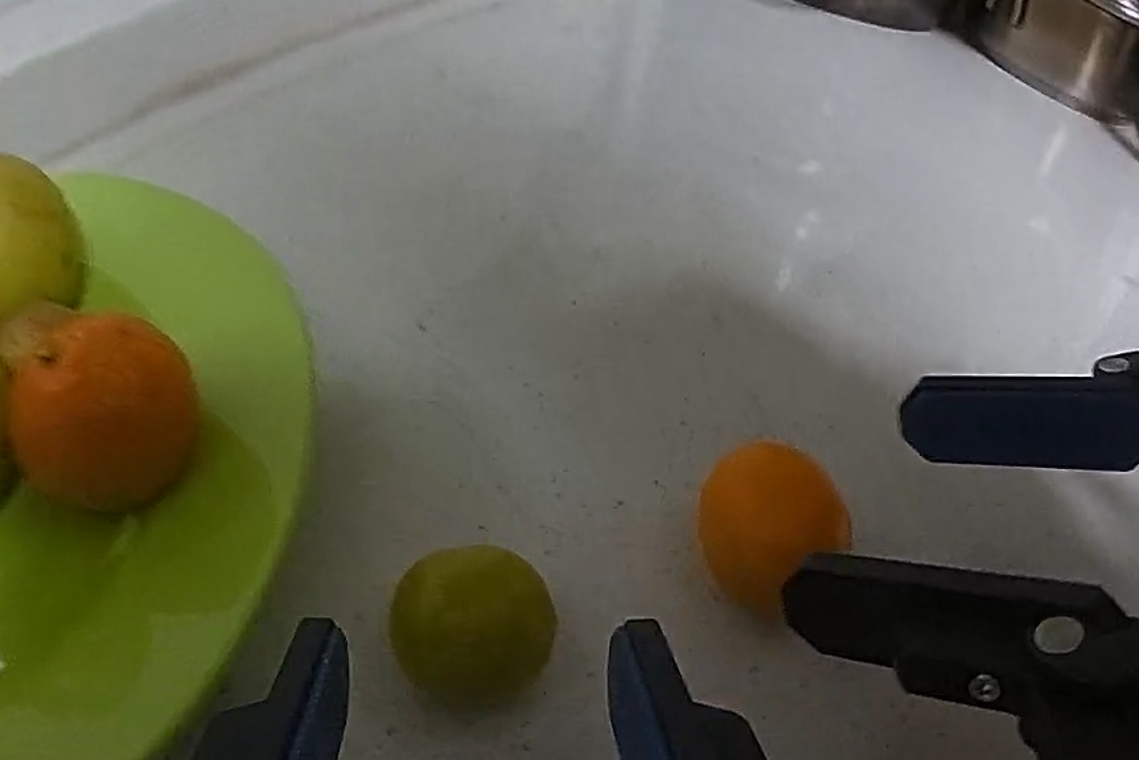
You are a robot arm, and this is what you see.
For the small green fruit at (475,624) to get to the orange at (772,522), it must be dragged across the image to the right.
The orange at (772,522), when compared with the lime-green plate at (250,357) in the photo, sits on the right.
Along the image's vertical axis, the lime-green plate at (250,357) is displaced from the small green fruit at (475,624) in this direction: up.
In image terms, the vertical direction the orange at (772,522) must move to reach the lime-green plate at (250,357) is up.
